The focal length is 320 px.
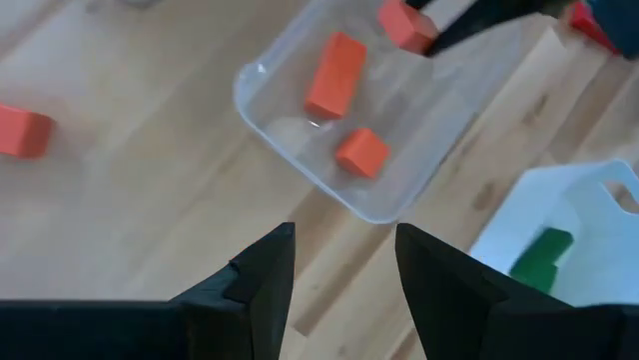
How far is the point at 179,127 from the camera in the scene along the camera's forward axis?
0.816ft

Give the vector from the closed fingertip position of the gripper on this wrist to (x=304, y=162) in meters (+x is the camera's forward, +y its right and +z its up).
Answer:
(0.171, -0.026, 0.037)

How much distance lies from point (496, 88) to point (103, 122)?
1.199 feet

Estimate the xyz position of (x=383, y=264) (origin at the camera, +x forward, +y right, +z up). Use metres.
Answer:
(0.312, 0.060, -0.078)

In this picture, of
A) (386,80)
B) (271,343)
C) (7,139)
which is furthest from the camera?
(386,80)

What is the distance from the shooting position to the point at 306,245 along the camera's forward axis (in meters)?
0.286

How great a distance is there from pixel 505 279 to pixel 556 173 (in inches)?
12.53

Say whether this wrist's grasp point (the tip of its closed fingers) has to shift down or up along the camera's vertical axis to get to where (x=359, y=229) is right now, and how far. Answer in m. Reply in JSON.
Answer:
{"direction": "down", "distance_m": 0.024}

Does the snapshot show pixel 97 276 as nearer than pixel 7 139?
No

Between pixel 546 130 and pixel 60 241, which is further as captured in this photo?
pixel 546 130

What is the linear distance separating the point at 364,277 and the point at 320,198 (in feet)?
0.290

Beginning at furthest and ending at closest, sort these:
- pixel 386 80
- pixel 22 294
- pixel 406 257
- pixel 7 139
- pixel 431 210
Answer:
pixel 431 210, pixel 386 80, pixel 22 294, pixel 7 139, pixel 406 257

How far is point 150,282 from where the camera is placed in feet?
0.818

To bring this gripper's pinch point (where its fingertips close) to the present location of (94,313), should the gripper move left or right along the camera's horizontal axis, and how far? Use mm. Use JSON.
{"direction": "left", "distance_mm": 35}

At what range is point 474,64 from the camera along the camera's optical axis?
0.330 metres

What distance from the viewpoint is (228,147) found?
0.856 feet

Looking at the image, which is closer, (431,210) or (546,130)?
(431,210)

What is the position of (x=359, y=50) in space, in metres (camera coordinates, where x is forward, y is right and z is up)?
(0.255, 0.030, 0.105)

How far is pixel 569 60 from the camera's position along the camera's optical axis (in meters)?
0.371

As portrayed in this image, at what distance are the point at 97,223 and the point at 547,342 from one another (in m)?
0.274

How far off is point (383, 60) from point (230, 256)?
0.221m

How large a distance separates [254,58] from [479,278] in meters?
0.245

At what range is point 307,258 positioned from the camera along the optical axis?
0.943ft

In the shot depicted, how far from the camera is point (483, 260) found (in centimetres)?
31.5

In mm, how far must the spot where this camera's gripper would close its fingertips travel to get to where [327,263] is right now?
192

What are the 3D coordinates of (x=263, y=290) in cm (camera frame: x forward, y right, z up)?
(6.5, -1.2, -2.2)

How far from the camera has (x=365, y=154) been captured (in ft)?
0.865
